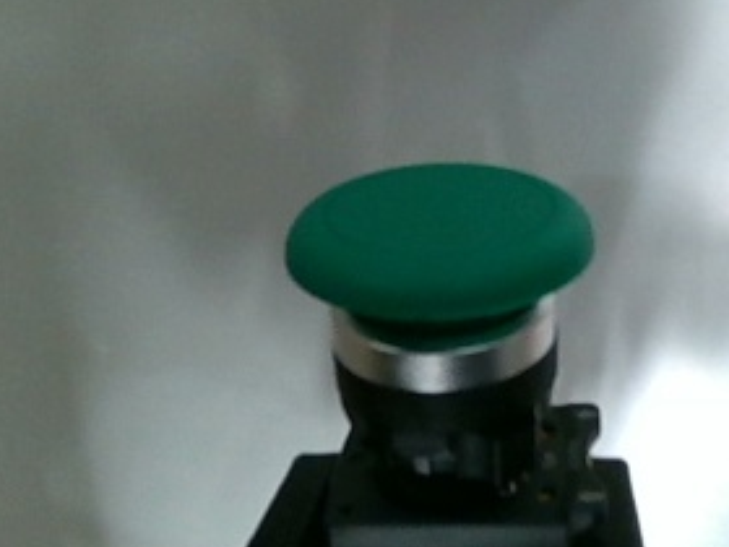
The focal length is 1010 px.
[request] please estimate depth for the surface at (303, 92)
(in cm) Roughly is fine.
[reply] 21 cm
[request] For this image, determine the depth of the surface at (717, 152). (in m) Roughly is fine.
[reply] 0.20 m
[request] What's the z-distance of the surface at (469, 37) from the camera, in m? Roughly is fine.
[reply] 0.20 m
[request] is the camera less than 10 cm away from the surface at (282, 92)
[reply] no
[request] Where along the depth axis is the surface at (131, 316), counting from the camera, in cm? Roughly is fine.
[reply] 23 cm
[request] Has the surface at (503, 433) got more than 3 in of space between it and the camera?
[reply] yes
